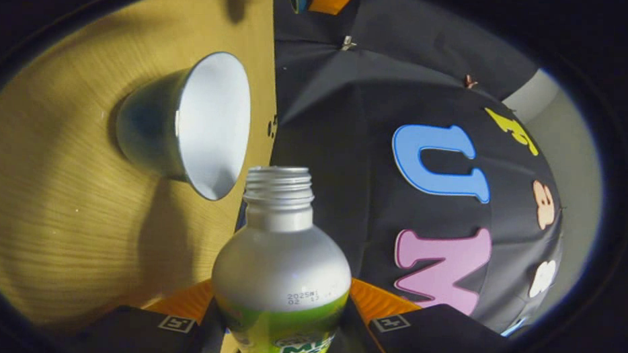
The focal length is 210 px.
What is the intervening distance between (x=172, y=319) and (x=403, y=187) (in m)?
0.532

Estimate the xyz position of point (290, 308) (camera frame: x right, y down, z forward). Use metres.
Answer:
(-0.007, 0.061, 0.067)

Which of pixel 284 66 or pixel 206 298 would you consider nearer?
pixel 206 298

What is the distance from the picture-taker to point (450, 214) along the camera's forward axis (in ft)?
1.454

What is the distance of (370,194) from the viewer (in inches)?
19.19

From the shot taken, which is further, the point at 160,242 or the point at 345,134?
the point at 345,134

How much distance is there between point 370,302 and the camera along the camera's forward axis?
8.8 centimetres

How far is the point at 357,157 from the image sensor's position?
1.789 ft

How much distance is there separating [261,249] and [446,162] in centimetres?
61.8

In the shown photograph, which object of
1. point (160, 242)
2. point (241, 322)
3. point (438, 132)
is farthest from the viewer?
point (438, 132)

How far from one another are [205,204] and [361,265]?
36.6 cm

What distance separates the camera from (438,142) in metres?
0.537

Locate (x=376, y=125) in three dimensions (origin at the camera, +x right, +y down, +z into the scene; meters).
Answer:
(0.196, -0.184, 0.588)

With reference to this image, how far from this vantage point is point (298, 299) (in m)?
0.069

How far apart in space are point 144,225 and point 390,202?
1.591ft

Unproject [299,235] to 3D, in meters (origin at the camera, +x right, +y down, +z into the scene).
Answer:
(-0.006, 0.030, 0.089)

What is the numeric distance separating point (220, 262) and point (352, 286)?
0.083m

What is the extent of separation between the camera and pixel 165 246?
0.109m

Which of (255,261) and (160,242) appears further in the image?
(160,242)

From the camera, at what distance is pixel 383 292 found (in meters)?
0.098

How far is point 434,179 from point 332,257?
521 mm

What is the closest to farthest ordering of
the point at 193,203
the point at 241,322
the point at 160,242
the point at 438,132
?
the point at 241,322, the point at 160,242, the point at 193,203, the point at 438,132

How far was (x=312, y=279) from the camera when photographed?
0.076 m
